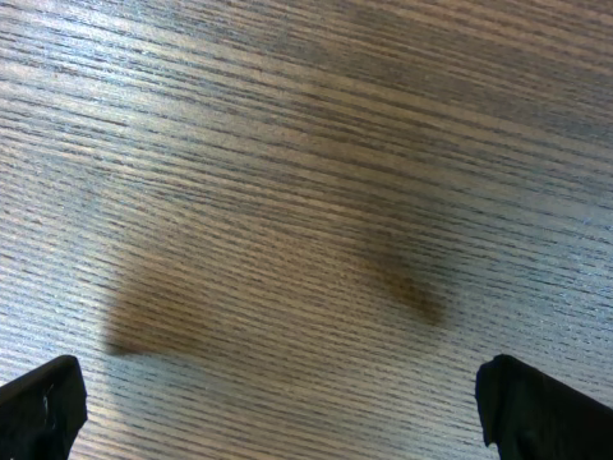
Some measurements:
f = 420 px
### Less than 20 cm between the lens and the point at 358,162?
Yes.

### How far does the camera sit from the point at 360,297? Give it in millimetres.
107

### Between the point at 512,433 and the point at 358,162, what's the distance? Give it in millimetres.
66

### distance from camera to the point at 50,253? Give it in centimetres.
10.0

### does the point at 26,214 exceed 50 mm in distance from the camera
Yes.

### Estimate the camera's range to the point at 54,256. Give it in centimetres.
10.0

